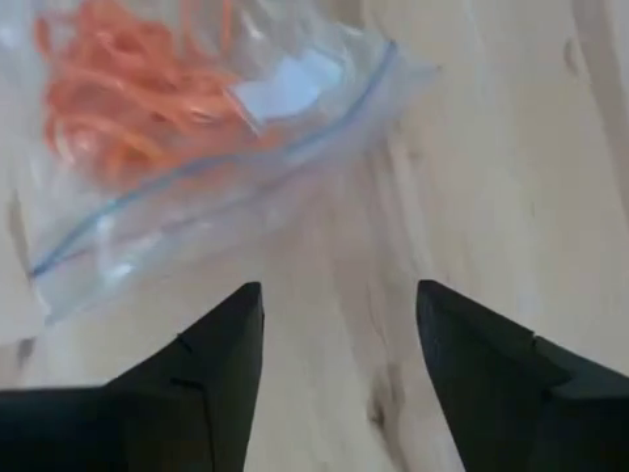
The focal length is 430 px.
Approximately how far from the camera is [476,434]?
3.17 inches

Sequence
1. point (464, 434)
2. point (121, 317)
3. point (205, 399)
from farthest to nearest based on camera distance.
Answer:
point (121, 317) → point (464, 434) → point (205, 399)

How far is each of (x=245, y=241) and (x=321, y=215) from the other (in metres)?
0.036

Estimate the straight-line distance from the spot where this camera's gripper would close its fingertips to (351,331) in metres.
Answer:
0.084

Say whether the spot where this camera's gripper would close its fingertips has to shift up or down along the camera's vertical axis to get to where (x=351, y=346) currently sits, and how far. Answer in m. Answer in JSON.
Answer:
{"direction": "down", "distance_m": 0.031}

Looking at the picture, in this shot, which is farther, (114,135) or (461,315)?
(114,135)

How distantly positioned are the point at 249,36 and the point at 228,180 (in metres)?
0.067

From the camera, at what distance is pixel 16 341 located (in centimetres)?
18.5

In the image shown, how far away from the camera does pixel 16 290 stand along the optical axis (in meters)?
0.186

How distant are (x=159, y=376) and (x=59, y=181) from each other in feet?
0.537

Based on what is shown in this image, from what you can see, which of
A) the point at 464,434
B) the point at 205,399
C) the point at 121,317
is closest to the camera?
the point at 205,399

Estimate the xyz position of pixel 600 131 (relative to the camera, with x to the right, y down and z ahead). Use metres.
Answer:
(0.131, -0.048, 0.196)

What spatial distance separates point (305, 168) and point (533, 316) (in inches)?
4.79

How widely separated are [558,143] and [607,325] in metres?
0.085

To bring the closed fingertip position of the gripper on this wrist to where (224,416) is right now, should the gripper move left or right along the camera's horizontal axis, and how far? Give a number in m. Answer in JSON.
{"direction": "left", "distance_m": 0.024}

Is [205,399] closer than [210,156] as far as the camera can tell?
Yes

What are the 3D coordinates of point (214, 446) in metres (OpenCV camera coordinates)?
(-0.016, 0.034, 0.068)

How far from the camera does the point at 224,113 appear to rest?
19.1 centimetres

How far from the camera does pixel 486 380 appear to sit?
0.076 m

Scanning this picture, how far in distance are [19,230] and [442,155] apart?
0.634 ft

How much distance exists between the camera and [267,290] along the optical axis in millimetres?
190

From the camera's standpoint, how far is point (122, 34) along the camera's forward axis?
190mm

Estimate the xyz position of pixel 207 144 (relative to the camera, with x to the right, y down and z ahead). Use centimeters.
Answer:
(-4.8, -4.1, 19.1)

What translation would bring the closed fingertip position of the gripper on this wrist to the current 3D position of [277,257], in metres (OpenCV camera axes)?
(-0.025, -0.008, 0.081)

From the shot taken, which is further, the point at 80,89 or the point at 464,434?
the point at 80,89

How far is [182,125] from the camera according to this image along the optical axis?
0.190 metres

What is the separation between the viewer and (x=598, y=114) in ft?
0.645
